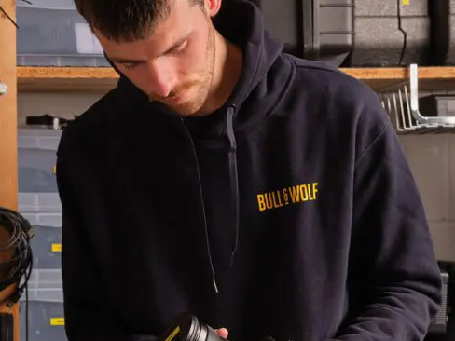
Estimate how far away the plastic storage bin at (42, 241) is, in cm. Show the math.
Edges: (42, 213), (42, 269)
Real span ≈ 13.6 cm
Apparent span = 269 - 213 = 56 px
Focal length ≈ 1060 px
Depth = focal length * real span / apparent span = 1060 * 13.6 / 56 = 257.4 cm
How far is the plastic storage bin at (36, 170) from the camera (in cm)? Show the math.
Edges: (40, 126), (37, 213)
Real span ≈ 21.0 cm
Apparent span = sqrt((40 - 37)^2 + (213 - 126)^2) = 87 px
Depth = focal length * real span / apparent span = 1060 * 21.0 / 87 = 255.9 cm
